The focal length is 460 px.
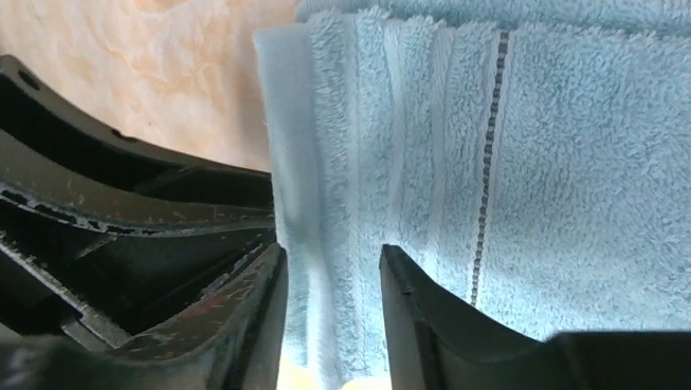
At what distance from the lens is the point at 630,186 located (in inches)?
4.67

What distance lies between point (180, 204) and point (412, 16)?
89 millimetres

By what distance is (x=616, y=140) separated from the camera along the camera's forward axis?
0.382 feet

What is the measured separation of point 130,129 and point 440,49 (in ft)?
0.636

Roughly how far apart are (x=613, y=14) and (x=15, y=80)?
16.3 cm

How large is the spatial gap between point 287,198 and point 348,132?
3.1cm

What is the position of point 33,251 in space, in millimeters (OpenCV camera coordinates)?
(-75, 13, 110)

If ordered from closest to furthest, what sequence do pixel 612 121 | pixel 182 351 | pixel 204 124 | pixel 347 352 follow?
pixel 182 351 < pixel 612 121 < pixel 347 352 < pixel 204 124

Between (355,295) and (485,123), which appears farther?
(355,295)

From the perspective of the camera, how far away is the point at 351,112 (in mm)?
148

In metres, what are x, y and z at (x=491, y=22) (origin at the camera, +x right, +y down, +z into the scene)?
(0.040, -0.047, 0.122)

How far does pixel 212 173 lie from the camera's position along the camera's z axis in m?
0.165

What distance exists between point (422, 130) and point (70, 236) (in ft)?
0.339

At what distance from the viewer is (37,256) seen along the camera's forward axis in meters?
0.111

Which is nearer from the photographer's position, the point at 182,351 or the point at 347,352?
the point at 182,351

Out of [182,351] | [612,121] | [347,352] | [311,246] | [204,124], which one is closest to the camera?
[182,351]

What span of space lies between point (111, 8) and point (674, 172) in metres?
0.236

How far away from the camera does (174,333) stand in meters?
0.077

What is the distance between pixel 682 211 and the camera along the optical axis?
0.115 metres

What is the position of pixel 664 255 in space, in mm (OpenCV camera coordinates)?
(85, 16, 120)

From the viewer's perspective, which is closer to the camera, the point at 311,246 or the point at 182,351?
the point at 182,351

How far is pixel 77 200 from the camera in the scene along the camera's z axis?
0.376 ft

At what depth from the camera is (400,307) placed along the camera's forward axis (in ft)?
0.337
